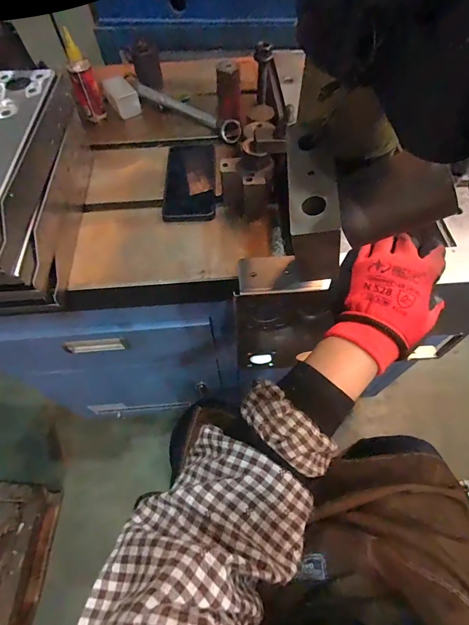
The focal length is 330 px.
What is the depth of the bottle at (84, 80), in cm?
58.4
